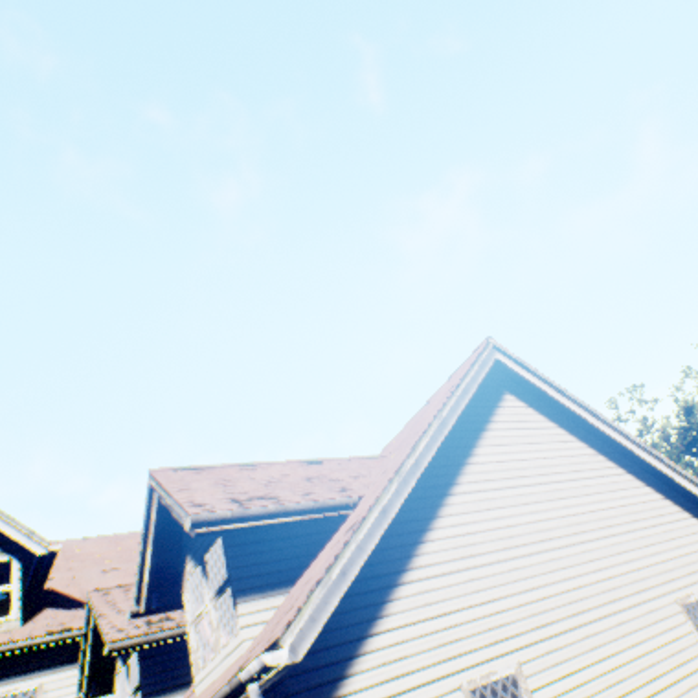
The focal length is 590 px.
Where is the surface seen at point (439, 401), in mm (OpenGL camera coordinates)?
(1666, -918, -10212)

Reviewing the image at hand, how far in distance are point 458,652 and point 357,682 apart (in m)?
1.45

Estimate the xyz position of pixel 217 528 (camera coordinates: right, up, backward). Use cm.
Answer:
(-164, -236, -820)

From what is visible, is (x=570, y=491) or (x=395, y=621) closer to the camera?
(x=395, y=621)

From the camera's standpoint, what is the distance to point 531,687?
24.3 ft

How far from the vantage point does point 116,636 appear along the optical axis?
11528 mm

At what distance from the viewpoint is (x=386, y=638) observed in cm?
704

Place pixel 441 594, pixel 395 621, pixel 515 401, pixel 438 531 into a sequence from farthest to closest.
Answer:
pixel 515 401, pixel 438 531, pixel 441 594, pixel 395 621

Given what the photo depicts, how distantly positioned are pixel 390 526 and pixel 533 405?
15.2 feet

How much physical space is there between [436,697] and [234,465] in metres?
5.13

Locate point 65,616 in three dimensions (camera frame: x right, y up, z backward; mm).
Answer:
(-6536, -6345, -15383)

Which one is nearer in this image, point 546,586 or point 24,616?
point 546,586

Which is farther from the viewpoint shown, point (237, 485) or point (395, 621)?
point (237, 485)

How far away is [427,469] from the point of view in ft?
29.5

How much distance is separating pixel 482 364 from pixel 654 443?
46.0 metres

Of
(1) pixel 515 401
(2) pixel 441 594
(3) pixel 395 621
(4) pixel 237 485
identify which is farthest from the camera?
(1) pixel 515 401

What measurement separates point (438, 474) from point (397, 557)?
5.35ft

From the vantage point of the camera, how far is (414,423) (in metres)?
11.9

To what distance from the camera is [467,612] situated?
25.3 feet

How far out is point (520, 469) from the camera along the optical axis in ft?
32.5

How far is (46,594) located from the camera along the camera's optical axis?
16695 mm

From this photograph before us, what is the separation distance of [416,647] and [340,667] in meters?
1.02

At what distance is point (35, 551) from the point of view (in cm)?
1541
